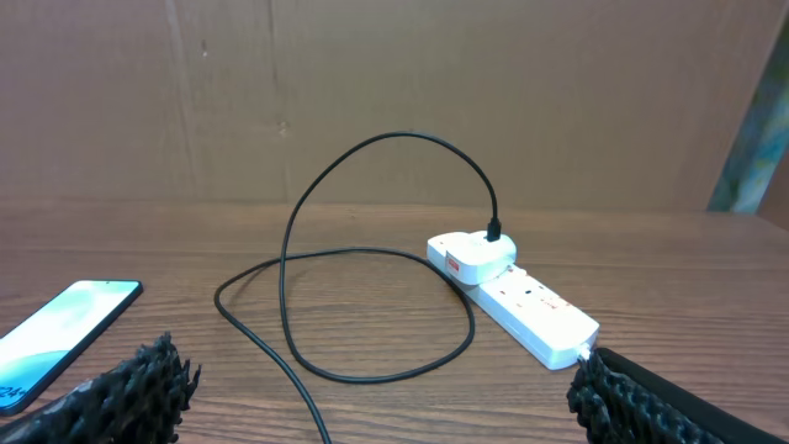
**side-to-side offset of the phone from fingertips
In m, please.**
left by 0.300 m

**How far in the gripper's pointing direction does the phone lie beyond the fingertips? In m, please.**
about 0.190 m

